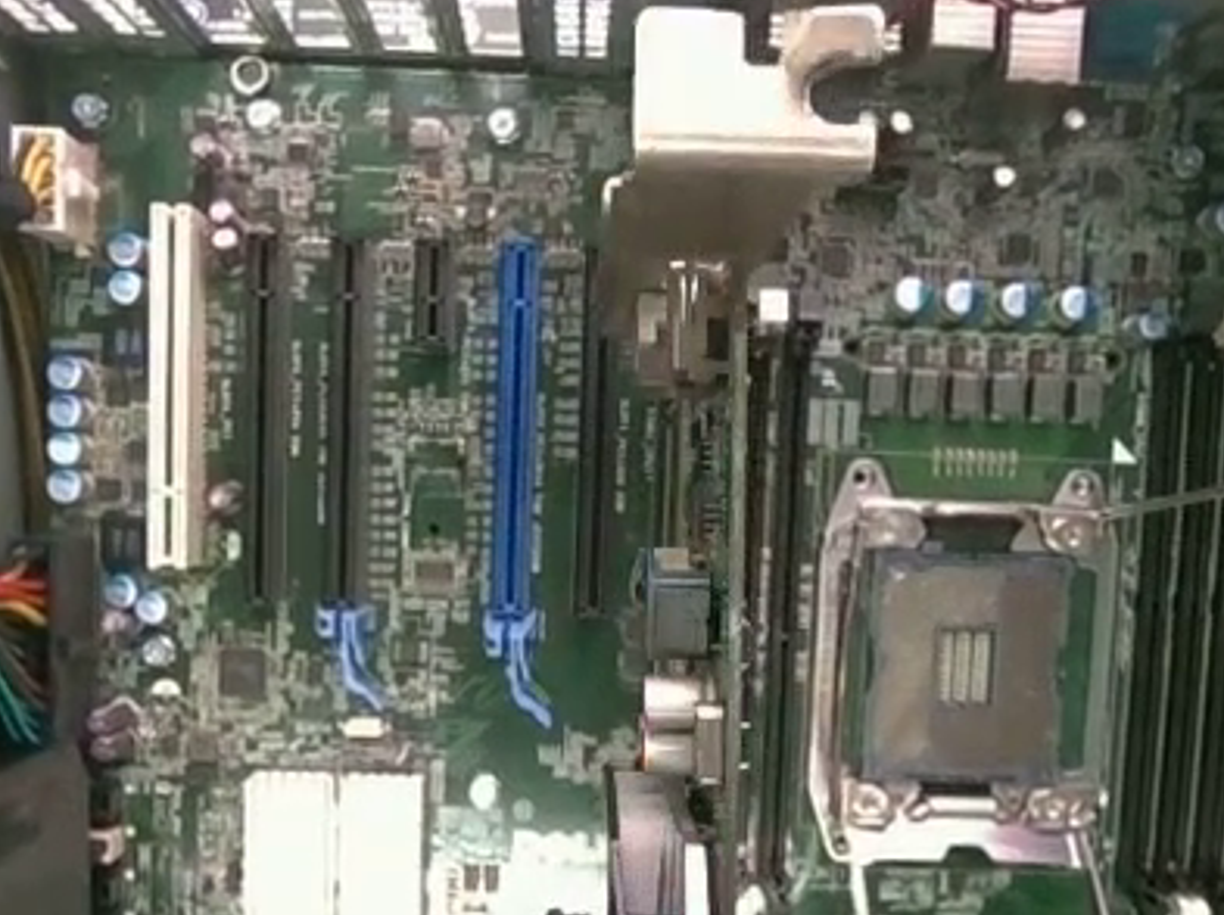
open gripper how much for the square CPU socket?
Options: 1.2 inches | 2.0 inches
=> 2.0 inches
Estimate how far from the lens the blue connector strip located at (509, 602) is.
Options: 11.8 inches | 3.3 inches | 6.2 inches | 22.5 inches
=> 11.8 inches
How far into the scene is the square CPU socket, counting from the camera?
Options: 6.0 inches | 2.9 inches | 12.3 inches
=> 12.3 inches
